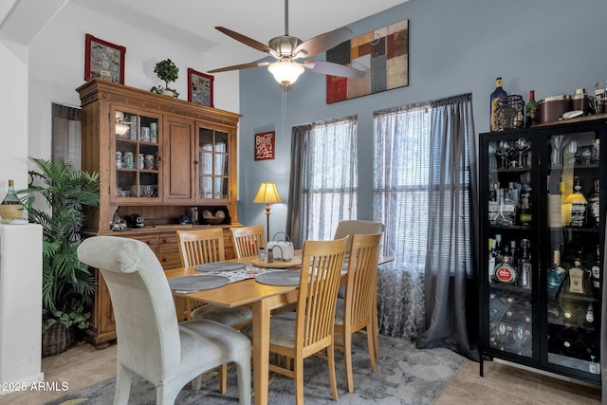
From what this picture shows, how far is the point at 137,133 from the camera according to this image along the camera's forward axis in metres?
3.38

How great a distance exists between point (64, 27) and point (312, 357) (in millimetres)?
3574

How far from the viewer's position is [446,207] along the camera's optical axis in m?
2.99

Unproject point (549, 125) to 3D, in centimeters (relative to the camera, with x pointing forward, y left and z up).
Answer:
(232, -160, 50)

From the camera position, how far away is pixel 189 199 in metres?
3.77

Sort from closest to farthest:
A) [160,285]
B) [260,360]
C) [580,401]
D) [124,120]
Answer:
[160,285] → [260,360] → [580,401] → [124,120]

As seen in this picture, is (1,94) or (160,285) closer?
(160,285)

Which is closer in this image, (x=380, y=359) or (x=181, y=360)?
(x=181, y=360)

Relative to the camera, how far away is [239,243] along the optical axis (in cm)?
303

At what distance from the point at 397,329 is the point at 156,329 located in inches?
92.2

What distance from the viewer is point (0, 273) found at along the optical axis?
7.50ft

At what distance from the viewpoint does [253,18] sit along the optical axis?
3553 mm

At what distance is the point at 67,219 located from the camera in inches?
113

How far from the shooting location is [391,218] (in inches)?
133

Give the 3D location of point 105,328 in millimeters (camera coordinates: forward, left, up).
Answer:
(2971, 1641, -1046)

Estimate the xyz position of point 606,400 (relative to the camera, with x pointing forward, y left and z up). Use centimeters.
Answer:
(203, -172, -112)

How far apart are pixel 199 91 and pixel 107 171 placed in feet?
5.29

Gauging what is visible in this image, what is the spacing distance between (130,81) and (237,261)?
2303 mm

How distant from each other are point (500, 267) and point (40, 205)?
3716 mm

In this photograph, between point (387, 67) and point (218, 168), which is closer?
point (387, 67)

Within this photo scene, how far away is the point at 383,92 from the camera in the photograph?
3445mm

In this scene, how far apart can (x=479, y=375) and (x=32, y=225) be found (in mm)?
3264

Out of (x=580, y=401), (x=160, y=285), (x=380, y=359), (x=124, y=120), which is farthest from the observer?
(x=124, y=120)
